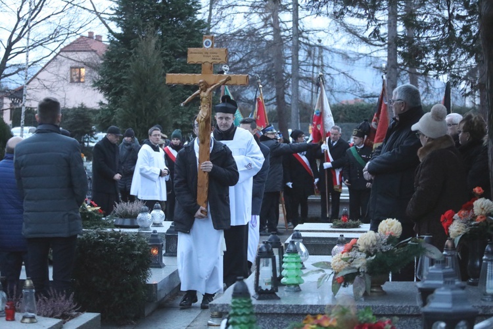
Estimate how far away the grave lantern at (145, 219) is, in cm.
1015.6
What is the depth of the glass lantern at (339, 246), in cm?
780.9
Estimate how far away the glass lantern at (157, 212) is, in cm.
1085.9
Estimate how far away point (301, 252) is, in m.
7.156
